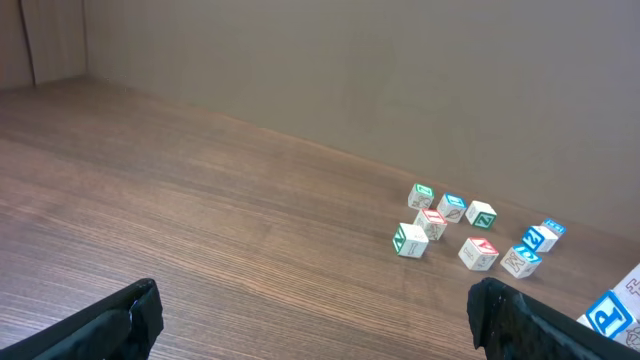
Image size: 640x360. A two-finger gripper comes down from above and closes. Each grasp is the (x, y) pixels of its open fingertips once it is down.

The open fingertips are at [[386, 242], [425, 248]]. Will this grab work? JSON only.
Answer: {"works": true}

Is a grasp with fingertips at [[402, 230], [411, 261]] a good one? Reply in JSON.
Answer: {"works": true}

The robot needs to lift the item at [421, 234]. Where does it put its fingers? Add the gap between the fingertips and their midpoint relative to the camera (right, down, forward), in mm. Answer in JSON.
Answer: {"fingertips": [[377, 238], [432, 248]], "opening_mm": 76, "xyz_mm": [107, 80, 411]}

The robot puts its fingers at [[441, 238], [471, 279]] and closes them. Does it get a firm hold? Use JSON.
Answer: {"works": false, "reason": "misses"}

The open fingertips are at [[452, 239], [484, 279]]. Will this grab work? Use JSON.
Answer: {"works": true}

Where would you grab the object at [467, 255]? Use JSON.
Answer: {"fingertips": [[453, 243], [498, 273]]}

